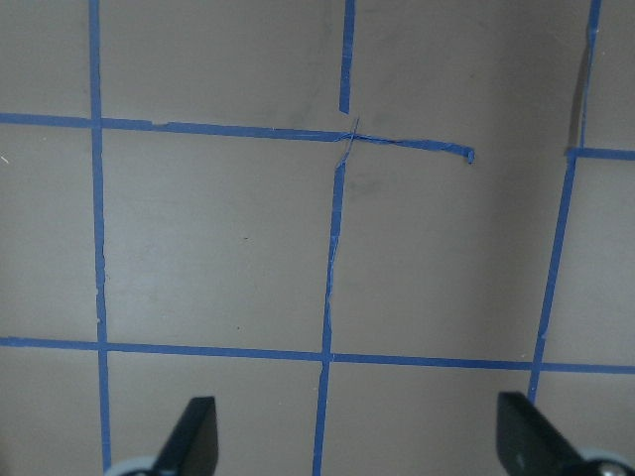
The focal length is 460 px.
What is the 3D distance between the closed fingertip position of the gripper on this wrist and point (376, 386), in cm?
37.8

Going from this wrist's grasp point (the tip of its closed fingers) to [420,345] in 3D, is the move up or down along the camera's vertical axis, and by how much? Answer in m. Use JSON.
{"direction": "down", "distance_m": 0.060}

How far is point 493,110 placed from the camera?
1.504ft

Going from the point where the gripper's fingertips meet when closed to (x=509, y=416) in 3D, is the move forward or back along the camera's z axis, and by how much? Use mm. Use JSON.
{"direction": "back", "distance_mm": 25}

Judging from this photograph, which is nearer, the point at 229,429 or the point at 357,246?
the point at 357,246

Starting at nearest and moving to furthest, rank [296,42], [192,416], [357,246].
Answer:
[192,416] → [296,42] → [357,246]

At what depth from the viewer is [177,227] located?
478 millimetres

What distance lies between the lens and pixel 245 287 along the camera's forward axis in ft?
1.615

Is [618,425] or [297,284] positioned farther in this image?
[618,425]

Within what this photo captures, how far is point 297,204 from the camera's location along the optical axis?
475mm

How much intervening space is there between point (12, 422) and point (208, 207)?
34.1cm

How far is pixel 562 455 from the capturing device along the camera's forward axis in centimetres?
11.0

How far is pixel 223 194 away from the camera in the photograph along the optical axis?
1.547ft

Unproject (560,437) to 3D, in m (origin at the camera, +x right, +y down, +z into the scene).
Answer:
(0.061, 0.050, 0.116)

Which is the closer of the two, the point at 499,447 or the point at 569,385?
the point at 499,447

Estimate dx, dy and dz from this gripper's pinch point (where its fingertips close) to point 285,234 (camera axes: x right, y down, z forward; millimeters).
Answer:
(-47, -63, 321)

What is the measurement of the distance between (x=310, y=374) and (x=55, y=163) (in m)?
0.346

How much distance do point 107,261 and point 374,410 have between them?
33.6 cm

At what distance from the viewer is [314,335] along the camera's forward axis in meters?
0.505

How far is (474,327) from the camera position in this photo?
1.663ft

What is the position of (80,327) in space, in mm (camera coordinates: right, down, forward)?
(-258, 96, 499)

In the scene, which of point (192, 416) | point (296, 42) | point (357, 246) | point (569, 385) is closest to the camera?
point (192, 416)

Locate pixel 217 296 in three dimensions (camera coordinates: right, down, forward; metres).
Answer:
(-0.108, 0.060, 0.494)

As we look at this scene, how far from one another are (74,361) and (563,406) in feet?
1.817

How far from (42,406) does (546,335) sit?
1.871 ft

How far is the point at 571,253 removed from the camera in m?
0.491

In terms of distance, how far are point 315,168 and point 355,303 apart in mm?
152
